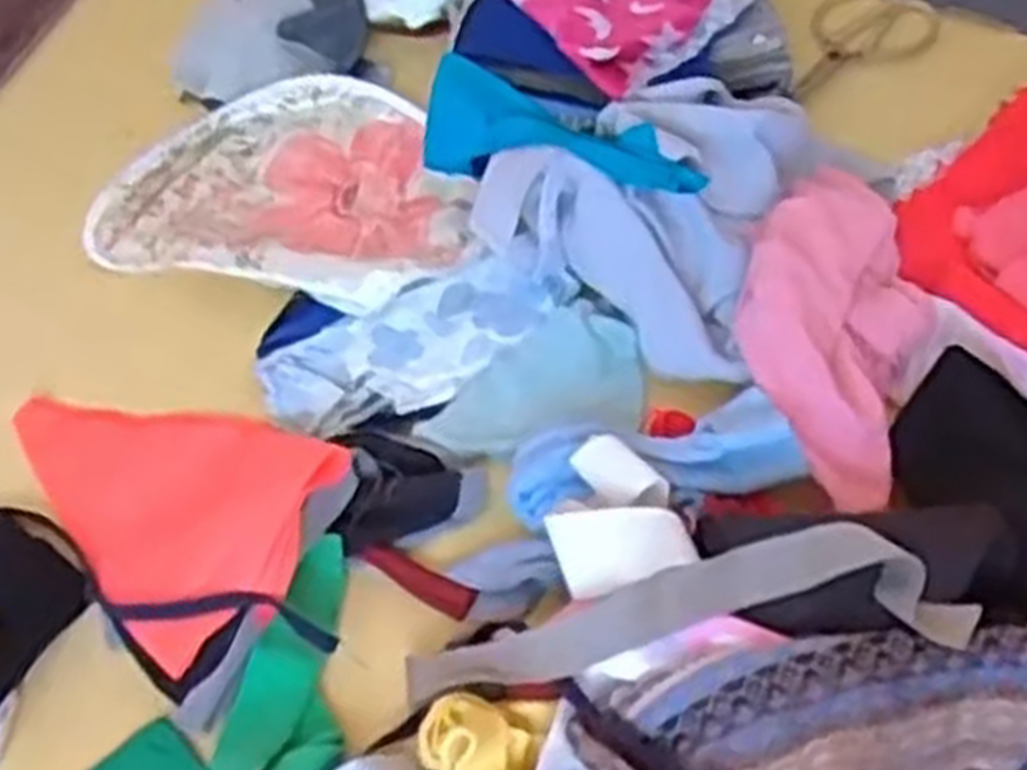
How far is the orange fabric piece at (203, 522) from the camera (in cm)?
73.1
